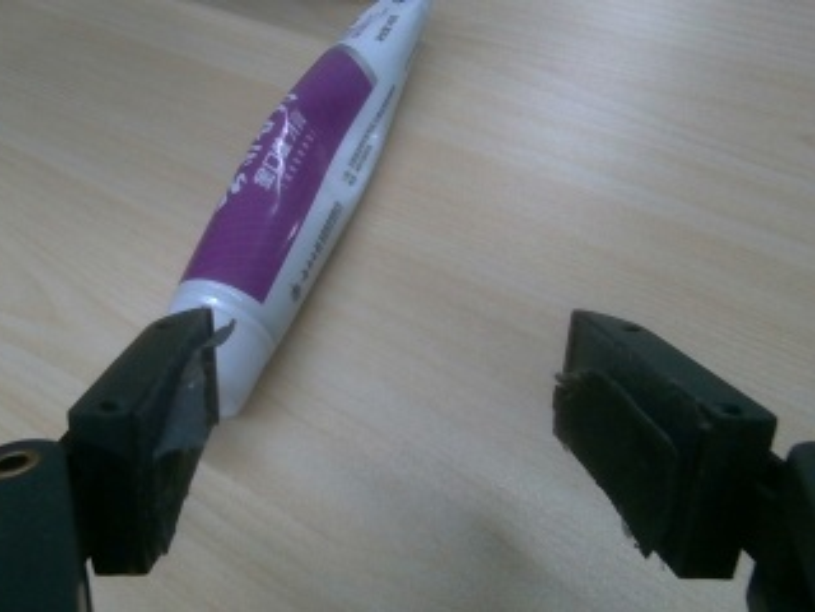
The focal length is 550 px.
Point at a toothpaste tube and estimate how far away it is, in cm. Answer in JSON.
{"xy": [283, 210], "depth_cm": 15.1}
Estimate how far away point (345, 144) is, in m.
0.179
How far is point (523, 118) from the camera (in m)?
0.210
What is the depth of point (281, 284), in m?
0.142
